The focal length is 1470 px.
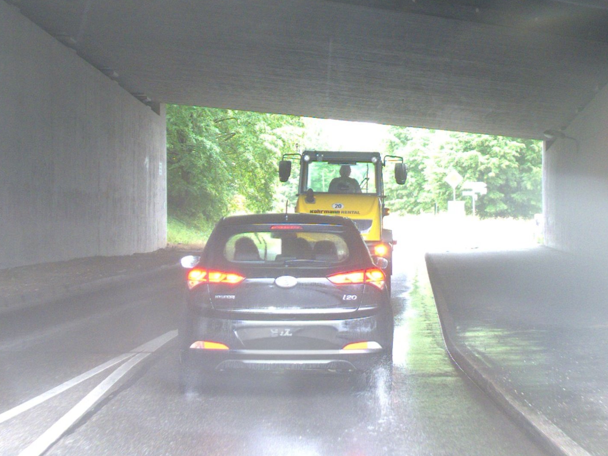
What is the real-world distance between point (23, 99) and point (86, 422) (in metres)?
22.0

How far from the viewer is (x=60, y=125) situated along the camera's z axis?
1372 inches

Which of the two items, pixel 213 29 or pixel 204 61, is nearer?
pixel 213 29

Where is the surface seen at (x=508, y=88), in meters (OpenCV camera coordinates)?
(6.29, -4.26, 45.29)

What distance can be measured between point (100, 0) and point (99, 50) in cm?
694

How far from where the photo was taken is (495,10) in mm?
34515

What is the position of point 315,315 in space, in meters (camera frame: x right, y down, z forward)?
(0.08, 0.65, 11.01)

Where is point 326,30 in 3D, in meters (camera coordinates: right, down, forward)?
(0.55, -4.83, 36.22)

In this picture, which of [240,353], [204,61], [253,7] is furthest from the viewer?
[204,61]

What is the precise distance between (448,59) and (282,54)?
456cm

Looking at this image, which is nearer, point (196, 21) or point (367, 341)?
point (367, 341)

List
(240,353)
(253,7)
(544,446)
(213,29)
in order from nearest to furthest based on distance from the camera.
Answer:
(544,446)
(240,353)
(253,7)
(213,29)

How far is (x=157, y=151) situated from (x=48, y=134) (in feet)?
44.9

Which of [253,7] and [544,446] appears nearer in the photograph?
[544,446]

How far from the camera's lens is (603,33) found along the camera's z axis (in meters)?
36.1

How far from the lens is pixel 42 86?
109ft

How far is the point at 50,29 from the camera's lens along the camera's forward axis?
33923mm

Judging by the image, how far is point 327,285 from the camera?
11.0 meters

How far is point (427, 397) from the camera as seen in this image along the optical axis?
10928 mm

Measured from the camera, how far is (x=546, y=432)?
31.4 feet

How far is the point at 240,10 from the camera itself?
3390 centimetres

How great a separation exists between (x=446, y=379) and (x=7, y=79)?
63.5 feet

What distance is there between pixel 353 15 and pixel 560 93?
13817 millimetres
